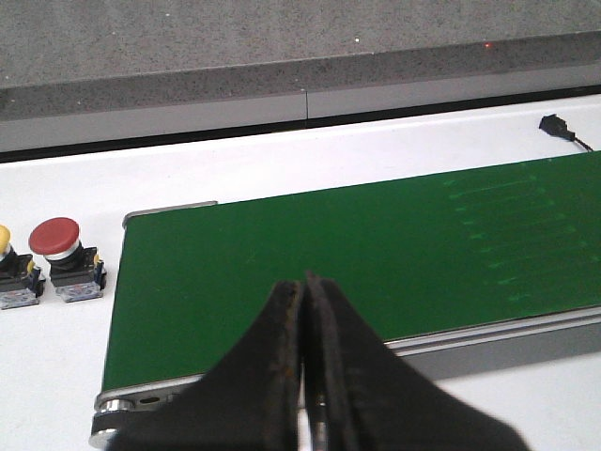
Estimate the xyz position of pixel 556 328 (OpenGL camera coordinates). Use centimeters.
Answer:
(17.2, -8.3, -31.3)

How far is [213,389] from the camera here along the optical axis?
0.066 meters

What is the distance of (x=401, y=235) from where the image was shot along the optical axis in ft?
1.189

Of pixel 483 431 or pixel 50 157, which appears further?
pixel 50 157

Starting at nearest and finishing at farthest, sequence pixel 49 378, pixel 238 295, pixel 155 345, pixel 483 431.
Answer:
pixel 483 431, pixel 155 345, pixel 238 295, pixel 49 378

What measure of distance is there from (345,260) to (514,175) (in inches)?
6.96

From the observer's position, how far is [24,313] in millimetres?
408

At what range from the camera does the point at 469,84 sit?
58.0 centimetres

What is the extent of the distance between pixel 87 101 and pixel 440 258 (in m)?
0.414

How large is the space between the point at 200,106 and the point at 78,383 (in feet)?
1.048

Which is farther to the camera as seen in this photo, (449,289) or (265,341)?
(449,289)

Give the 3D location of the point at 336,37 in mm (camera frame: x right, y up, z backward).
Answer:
(42, 198, -546)

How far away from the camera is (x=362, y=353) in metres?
0.079

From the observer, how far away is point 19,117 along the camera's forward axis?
52.3 centimetres

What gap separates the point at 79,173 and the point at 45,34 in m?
0.192

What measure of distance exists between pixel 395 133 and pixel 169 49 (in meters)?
0.287

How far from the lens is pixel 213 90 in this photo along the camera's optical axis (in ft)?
1.733

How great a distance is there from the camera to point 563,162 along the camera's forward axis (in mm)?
414

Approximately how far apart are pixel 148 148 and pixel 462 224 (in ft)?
1.246

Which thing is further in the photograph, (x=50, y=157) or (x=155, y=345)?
(x=50, y=157)

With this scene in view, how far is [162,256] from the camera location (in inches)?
14.12

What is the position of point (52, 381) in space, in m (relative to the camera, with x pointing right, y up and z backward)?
(-0.194, -0.138, -0.362)

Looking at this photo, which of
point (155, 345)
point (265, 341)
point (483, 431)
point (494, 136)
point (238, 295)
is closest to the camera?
point (483, 431)
